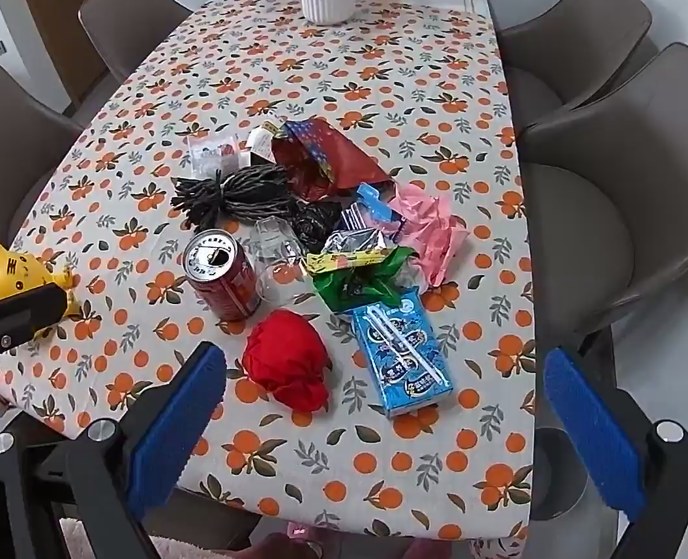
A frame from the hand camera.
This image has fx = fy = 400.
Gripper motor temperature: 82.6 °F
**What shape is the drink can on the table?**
The drink can is a cylinder.

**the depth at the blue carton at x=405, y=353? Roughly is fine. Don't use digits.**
Thirty-six centimetres

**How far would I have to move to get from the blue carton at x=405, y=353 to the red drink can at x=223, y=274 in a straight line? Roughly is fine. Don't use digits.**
Eighteen centimetres

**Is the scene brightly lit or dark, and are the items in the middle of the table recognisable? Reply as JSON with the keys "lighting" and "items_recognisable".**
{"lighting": "bright", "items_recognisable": true}

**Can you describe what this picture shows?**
A pile of wrappers, packaging and other small items, including a can and a blue carton, sits on a table with an orange-fruit patterned cloth, with chairs around it and blue-padded gripper jaws in the foreground.

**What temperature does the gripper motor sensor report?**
82.6 °F

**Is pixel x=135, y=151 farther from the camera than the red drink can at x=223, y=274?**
Yes

